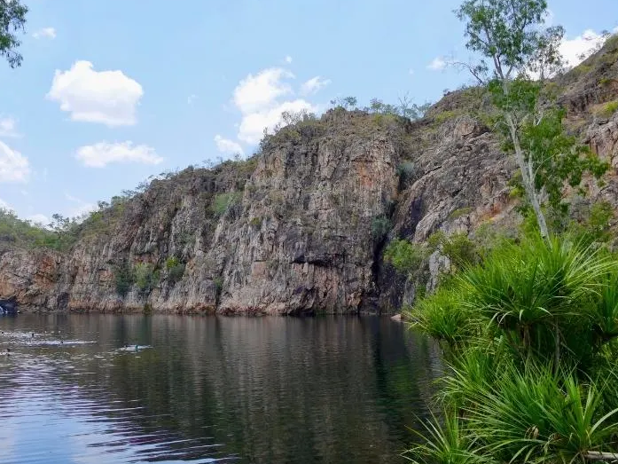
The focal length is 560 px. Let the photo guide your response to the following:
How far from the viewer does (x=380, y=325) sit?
7738cm

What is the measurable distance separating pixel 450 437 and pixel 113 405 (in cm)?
1956

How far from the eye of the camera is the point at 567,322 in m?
10.7

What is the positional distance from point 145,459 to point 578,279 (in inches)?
548

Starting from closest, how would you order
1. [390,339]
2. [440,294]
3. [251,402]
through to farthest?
1. [440,294]
2. [251,402]
3. [390,339]

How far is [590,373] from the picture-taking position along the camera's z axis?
34.9 feet

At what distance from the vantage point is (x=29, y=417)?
2352cm

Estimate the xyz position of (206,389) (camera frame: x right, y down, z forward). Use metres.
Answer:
(-5.34, 8.19, 29.12)

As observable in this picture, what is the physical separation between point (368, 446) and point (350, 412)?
500cm

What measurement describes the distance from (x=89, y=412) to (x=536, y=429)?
21.3 m

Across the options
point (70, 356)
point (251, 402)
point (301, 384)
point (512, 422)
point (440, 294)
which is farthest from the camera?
point (70, 356)

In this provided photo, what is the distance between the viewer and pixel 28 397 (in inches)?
1095

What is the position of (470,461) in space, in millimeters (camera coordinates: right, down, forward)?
(2732, 3888, 9406)

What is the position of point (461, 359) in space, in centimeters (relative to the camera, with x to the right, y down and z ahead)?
(436, 365, 1590)

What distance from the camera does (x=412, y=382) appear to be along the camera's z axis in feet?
96.5

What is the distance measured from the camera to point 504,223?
2993 inches

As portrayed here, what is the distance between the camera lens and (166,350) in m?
47.5

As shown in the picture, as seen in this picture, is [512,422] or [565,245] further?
[565,245]

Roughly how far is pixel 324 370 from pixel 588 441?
92.4 feet

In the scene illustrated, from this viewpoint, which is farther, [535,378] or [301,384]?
[301,384]

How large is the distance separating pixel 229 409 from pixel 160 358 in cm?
1928

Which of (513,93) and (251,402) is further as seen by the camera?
(513,93)

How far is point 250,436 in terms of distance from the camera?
1992 centimetres
